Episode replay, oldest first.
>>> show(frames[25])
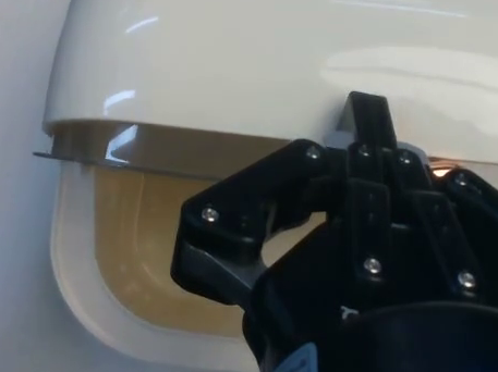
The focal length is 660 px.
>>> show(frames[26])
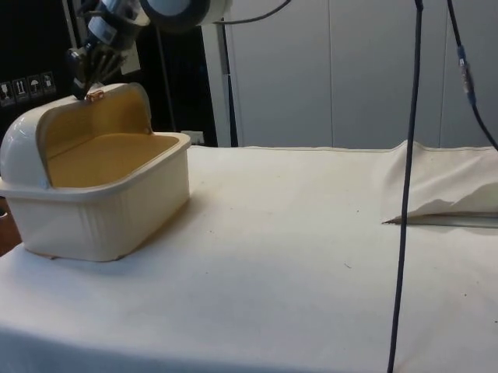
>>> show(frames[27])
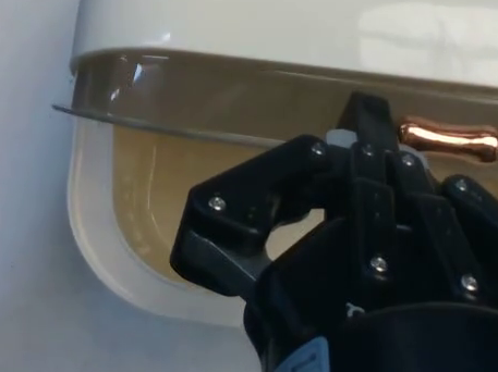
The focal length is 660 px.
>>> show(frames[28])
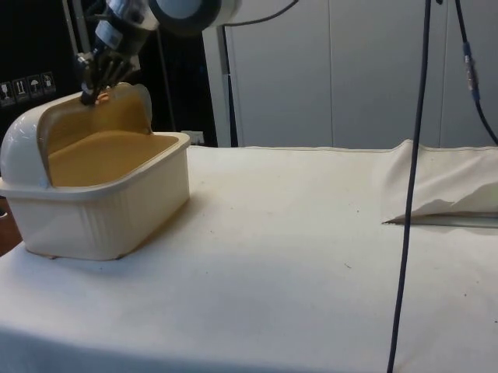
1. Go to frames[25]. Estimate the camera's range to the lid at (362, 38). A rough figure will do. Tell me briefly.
Maybe 10 in.
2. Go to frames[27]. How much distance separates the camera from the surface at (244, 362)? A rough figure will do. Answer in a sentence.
The depth is 20 in.
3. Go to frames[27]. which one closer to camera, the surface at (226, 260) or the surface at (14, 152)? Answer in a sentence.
The nearer one is the surface at (226, 260).
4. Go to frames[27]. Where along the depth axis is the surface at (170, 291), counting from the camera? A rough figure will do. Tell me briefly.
15 in or so.
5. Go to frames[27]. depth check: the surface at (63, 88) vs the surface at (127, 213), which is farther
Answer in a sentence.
It's the surface at (63, 88).
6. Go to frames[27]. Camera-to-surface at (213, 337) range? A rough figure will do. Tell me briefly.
Roughly 20 in.
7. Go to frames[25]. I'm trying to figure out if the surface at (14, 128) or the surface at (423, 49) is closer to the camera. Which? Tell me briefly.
Should be the surface at (423, 49).
